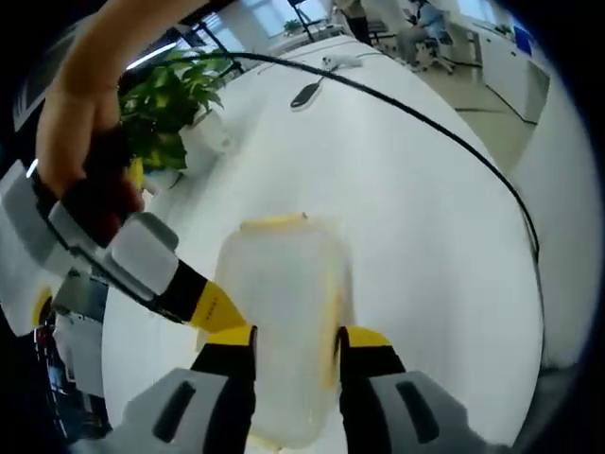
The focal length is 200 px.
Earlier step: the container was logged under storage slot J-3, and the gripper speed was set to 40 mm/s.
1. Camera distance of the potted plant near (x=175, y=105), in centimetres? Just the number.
27.6
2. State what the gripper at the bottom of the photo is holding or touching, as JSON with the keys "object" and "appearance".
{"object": "container", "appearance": "whitish, rounded rectangle with yellow edges"}
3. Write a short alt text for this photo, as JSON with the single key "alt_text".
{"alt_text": "Wrist-camera view of yellow-tipped grippers working over a white table in an office, with a leafy green plant to the left."}
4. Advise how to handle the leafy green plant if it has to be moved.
Lift it by the pot, not the leaves.
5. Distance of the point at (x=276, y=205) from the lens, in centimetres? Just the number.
27.5
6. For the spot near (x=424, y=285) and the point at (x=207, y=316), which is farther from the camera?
spot near (x=424, y=285)
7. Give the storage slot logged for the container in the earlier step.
Slot J-3
